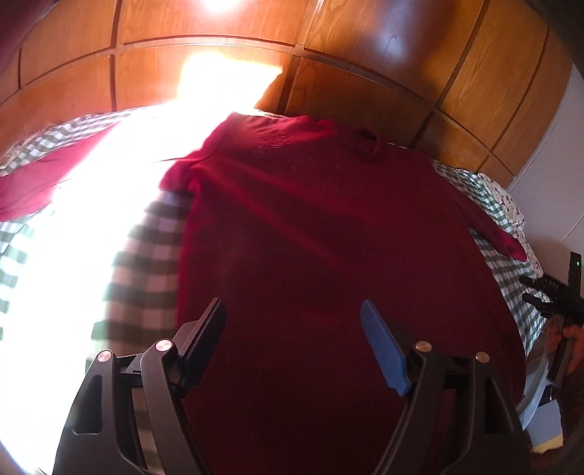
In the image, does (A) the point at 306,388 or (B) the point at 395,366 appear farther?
(A) the point at 306,388

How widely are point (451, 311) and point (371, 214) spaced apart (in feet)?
0.51

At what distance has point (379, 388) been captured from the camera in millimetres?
148

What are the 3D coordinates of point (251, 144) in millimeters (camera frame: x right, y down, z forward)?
(-55, -143, 286)

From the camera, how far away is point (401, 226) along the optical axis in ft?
0.85

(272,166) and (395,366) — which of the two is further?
(272,166)

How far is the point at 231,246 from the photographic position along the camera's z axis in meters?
0.20

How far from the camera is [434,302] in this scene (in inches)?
8.24

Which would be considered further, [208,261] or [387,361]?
[208,261]

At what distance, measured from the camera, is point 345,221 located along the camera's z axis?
24.2 cm

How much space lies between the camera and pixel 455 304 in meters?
0.21

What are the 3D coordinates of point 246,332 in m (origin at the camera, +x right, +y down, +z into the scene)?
(-0.033, 0.063, 0.157)

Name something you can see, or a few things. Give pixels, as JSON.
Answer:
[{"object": "green-and-white checked bedcover", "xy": [146, 263]}, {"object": "wooden headboard", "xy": [365, 91]}]

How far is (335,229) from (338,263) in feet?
0.14

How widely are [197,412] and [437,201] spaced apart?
411 mm

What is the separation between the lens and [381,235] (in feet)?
0.80

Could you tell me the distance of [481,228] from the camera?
1.083 ft

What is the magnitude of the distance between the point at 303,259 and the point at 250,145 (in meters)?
0.18
